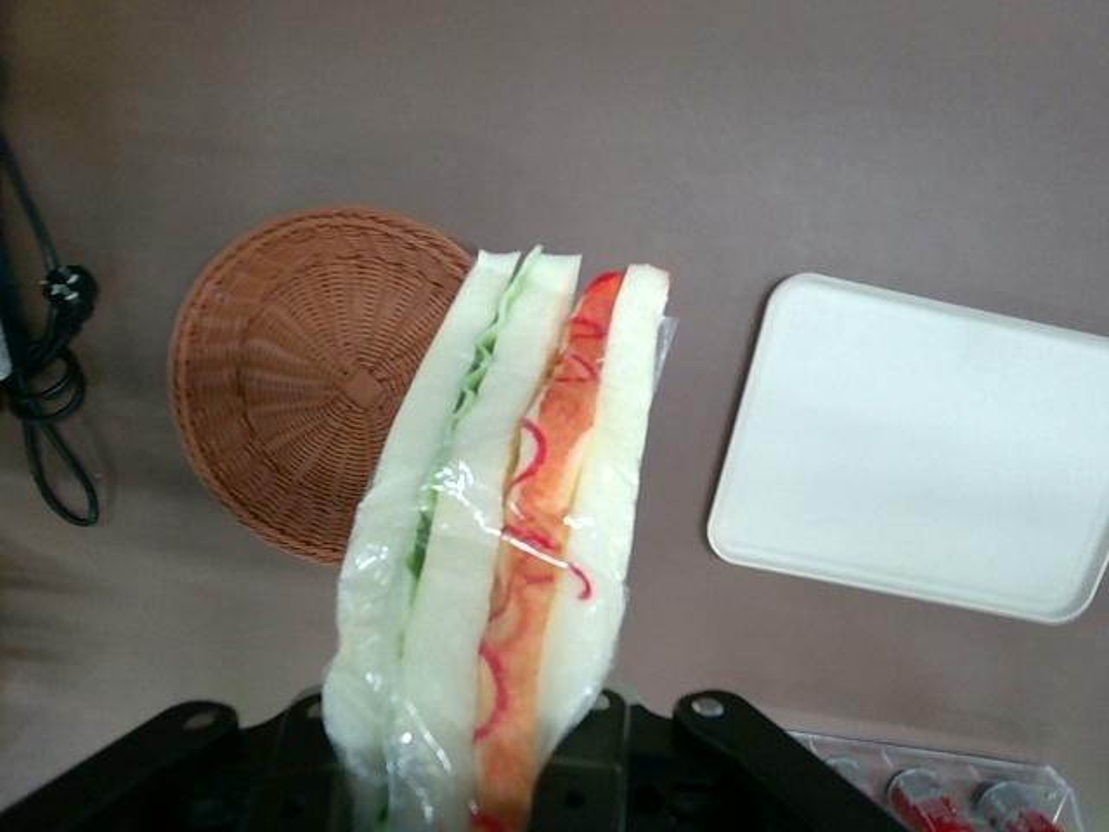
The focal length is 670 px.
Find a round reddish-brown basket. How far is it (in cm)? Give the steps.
Position in the image: (305, 328)
Opposite edges: (228, 508), (359, 208)
Span in pixels = √((359 − 228)² + (508 − 208)²) = 327 px
Real span ≈ 27.2 cm
Distance from the camera = focal length × real span / span in pixels = 670 × 27.2 / 327 = 55.7 cm
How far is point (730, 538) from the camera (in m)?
0.622
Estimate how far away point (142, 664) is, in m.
0.652
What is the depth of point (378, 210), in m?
0.507
